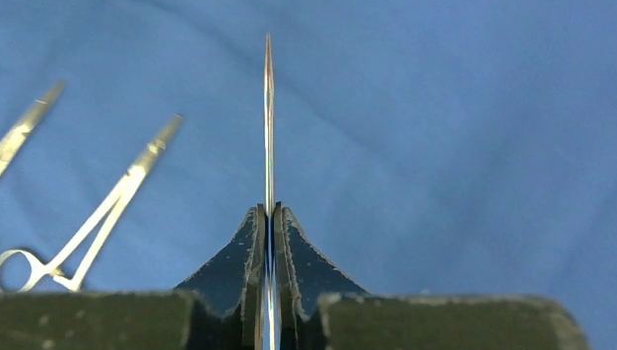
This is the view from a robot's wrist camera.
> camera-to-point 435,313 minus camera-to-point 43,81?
About -19.8 cm.
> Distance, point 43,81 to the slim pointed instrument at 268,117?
13.1 cm
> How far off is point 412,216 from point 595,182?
~11.2 cm
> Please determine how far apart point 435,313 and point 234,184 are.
Roughly 21.4 cm in a straight line.
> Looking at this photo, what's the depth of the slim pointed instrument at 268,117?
Around 24.3 cm.
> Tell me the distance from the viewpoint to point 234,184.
Its depth is about 24.1 cm.
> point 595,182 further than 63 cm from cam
No.
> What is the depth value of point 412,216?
Its depth is about 25.2 cm.
